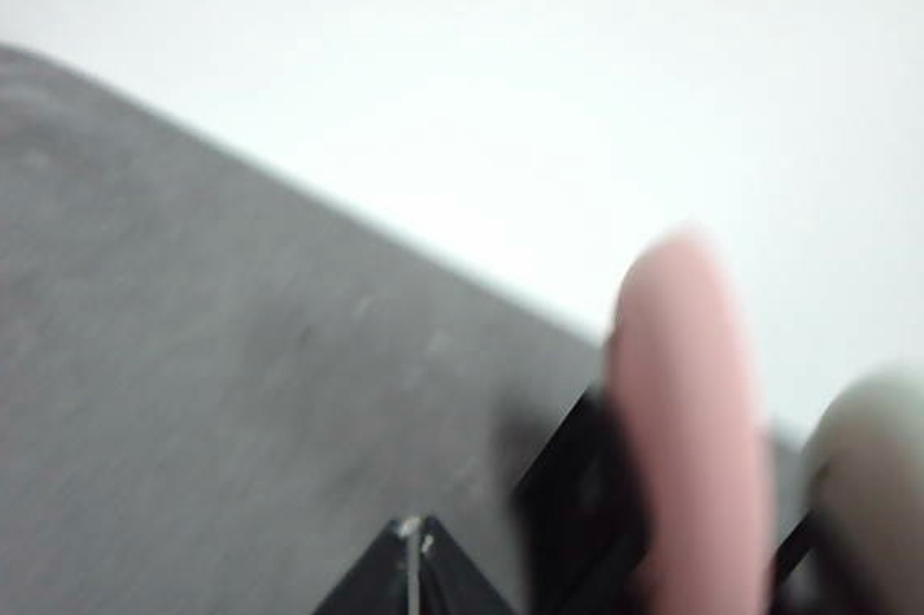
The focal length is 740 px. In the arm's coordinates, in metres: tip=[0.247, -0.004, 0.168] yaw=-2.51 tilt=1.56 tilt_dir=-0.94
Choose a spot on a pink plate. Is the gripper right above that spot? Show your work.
Pink plate: at (688, 462)
Going straight down, the gripper lands: below the picture
Error right in the picture ≈ 0.125 m
Error up in the picture ≈ 0.152 m
Picture right, in the arm's axes = (cos(yaw), sin(yaw)) = (cos(-2.51), sin(-2.51)) = (-0.807, -0.590)
Picture up, in the arm's axes = (-sin(yaw), cos(yaw)) = (0.590, -0.807)
Move = error right · picture right + error up · picture up = 0.125 · (-0.807, -0.590) + 0.152 · (0.590, -0.807) = (-0.011, -0.196) m
Target = tip + move = (0.247, -0.004) + (-0.011, -0.196) = (0.236, -0.200) m
Distance to move = √((-0.011)² + (-0.196)²) = 0.196 m
Lined up (within 0.02 m)? 0.196 ≥ 0.02, so no
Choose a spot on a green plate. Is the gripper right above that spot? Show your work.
Green plate: at (872, 511)
Going straight down, the gripper lands: below the picture
Error right in the picture ≈ 0.250 m
Error up in the picture ≈ 0.203 m
Picture right, in the arm's axes = (cos(yaw), sin(yaw)) = (cos(-2.51), sin(-2.51)) = (-0.807, -0.590)
Picture up, in the arm's axes = (-sin(yaw), cos(yaw)) = (0.590, -0.807)
Move = error right · picture right + error up · picture up = 0.250 · (-0.807, -0.590) + 0.203 · (0.590, -0.807) = (-0.082, -0.311) m
Target = tip + move = (0.247, -0.004) + (-0.082, -0.311) = (0.165, -0.315) m
Distance to move = √((-0.082)² + (-0.311)²) = 0.322 m
Lined up (within 0.02 m)? 0.322 ≥ 0.02, so no
